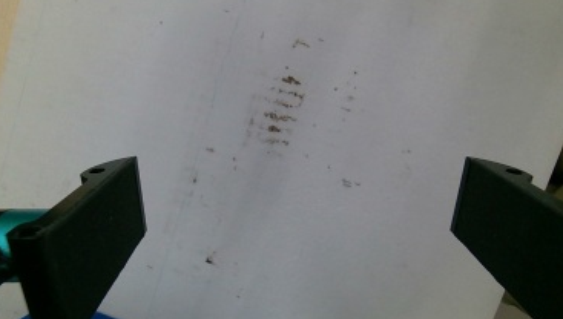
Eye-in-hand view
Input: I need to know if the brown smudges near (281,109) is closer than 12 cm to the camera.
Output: Nope
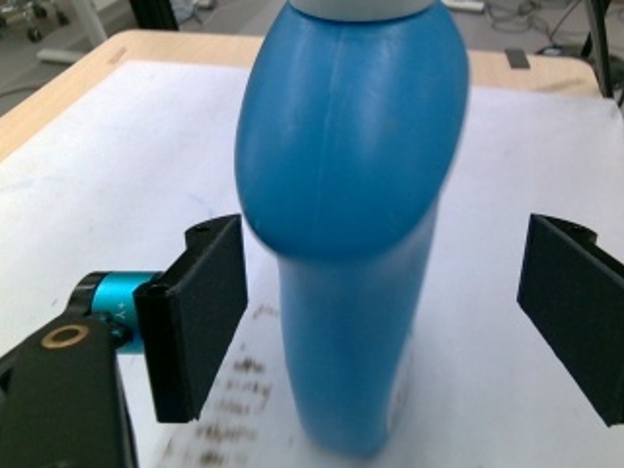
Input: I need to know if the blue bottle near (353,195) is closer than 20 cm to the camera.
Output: Yep
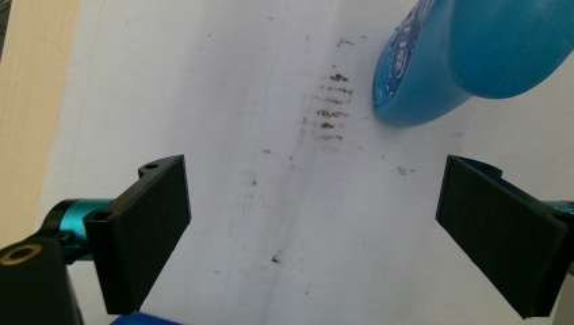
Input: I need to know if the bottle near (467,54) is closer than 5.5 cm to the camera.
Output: Nope
